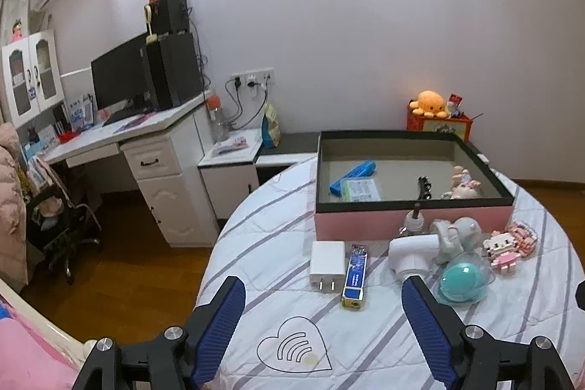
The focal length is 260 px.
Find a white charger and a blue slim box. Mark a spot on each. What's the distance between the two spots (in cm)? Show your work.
White charger: pixel (326, 260), depth ≈ 28.4 cm
Blue slim box: pixel (355, 280), depth ≈ 26.8 cm
Offset across the image ≈ 3.6 cm
Depth offset = 28.4 - 26.8 = 1.6 cm
Straight-line distance = √(offset across the image² + depth offset²) = √(3.6² + 1.6²) = 3.9 cm
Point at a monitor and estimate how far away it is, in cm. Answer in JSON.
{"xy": [120, 71], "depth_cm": 101.4}
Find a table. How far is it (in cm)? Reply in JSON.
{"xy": [370, 377], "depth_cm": 19.2}
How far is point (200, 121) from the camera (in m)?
1.177
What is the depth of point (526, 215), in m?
0.338
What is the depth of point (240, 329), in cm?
23.5
